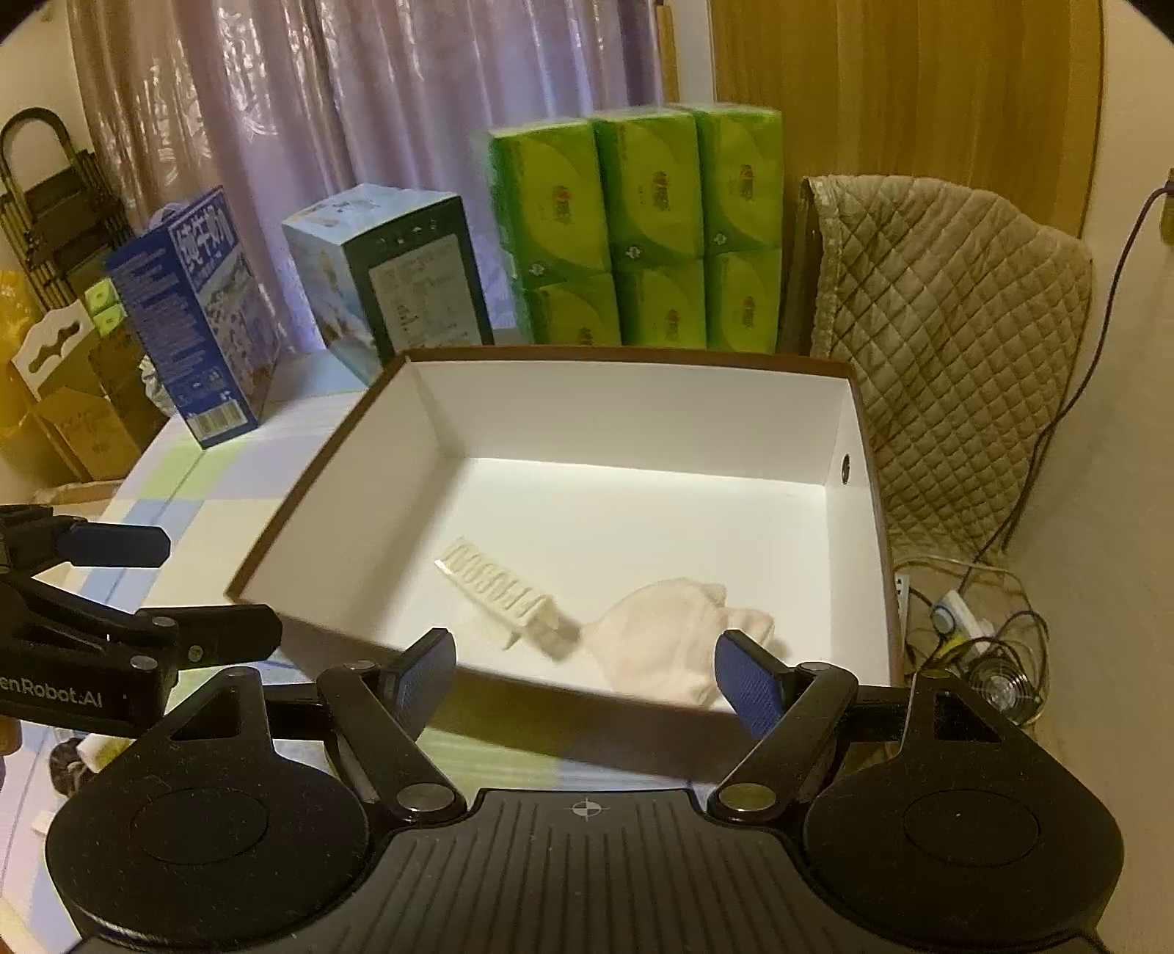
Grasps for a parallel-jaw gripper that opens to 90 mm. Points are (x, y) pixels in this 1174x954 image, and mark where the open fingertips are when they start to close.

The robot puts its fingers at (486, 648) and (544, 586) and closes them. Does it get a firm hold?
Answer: Yes

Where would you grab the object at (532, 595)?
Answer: [[464, 633], [537, 580]]

